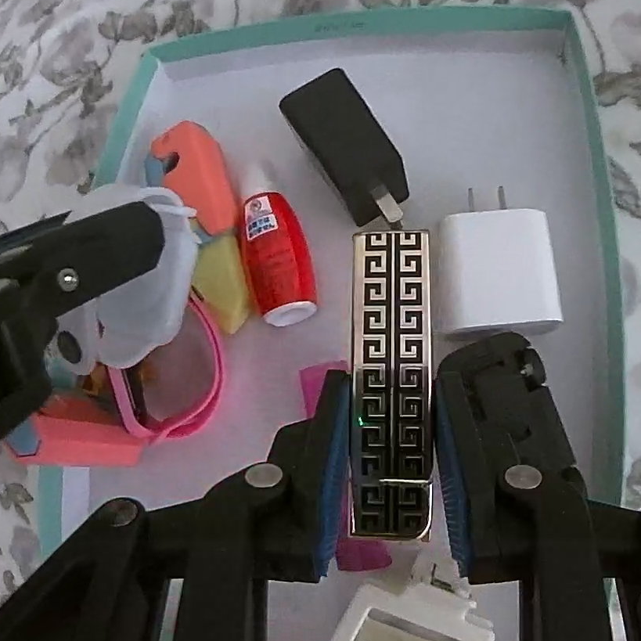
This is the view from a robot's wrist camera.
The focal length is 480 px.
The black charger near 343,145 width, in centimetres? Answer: Probably around 2.7 centimetres.
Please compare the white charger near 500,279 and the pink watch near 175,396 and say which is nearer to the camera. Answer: Closer: the white charger
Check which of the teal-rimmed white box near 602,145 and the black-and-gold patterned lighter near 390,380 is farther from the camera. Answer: The teal-rimmed white box, I'd say.
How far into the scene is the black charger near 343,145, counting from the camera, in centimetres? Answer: Around 17.6 centimetres.
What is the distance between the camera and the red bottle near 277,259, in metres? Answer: That's 0.185 metres.
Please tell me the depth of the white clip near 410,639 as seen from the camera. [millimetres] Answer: That's 127 millimetres.
